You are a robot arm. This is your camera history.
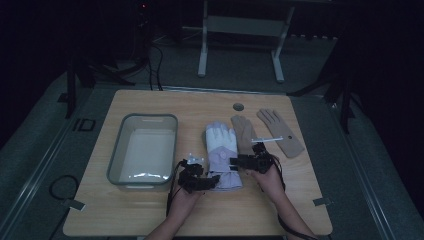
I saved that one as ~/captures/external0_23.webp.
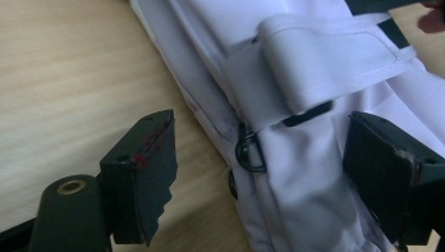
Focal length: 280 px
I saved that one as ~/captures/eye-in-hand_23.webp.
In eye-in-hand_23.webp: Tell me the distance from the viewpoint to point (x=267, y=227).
Approx. 92 millimetres
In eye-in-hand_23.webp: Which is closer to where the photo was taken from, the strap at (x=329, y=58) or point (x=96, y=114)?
The strap at (x=329, y=58)
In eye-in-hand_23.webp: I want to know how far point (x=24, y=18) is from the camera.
Approx. 128 millimetres
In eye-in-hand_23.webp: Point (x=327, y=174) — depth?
Approx. 91 millimetres
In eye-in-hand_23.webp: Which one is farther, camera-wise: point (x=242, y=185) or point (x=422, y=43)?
Point (x=422, y=43)
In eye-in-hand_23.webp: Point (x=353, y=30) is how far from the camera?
Approx. 98 millimetres
